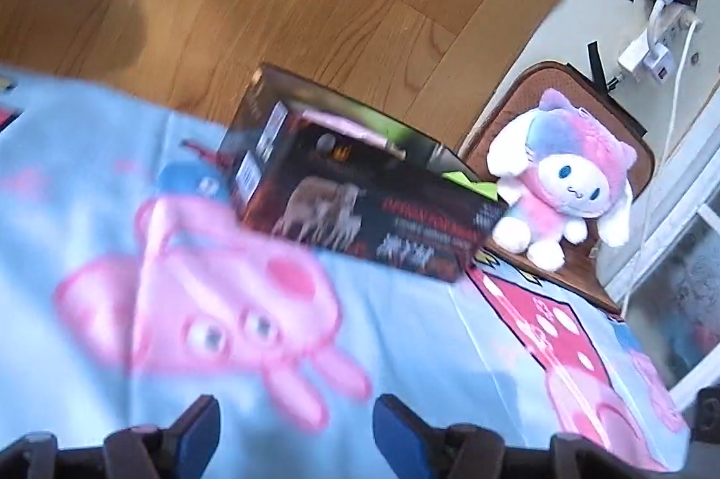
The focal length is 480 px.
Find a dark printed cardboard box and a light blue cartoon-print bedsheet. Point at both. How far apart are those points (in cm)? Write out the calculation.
Dark printed cardboard box: at (318, 168), depth ≈ 27.9 cm
Light blue cartoon-print bedsheet: at (2, 255), depth ≈ 18.3 cm
Offset in the image plane ≈ 15.4 cm
Depth offset = 27.9 - 18.3 = 9.6 cm
Distance = sqrt(offset in the image plane^2 + depth offset^2) = sqrt(15.4^2 + 9.6^2) = 18.1 cm
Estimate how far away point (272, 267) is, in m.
0.279
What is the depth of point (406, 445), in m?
0.117
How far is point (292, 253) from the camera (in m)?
0.301
